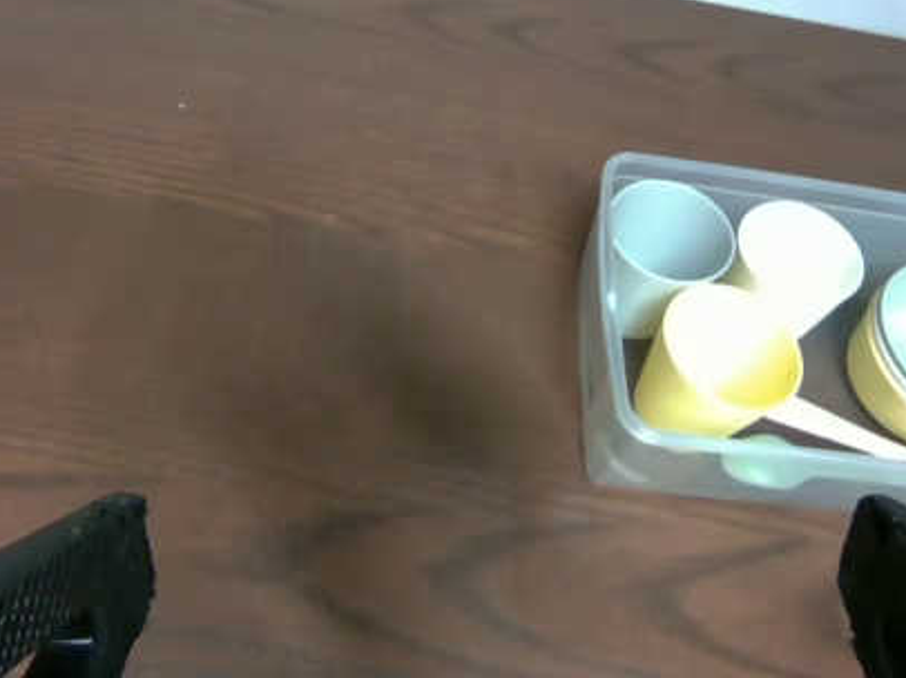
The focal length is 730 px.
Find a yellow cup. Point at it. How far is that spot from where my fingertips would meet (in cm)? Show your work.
Where the fingertips would meet: at (480, 533), depth: about 9.5 cm
Yellow cup: at (712, 320), depth: about 40.6 cm
Ahead = object depth - fingertip depth = 40.6 - 9.5 = 31.1 cm
Right of the fingertips: about 12.7 cm
Down from the fingertips: about -1.0 cm
Total distance = sqrt(ahead^2 + right^2 + down^2) = sqrt(31.1^2 + 12.7^2 + (-1.0)^2) = 33.6 cm
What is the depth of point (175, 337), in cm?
42.7
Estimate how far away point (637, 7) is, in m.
0.692
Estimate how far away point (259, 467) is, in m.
0.393
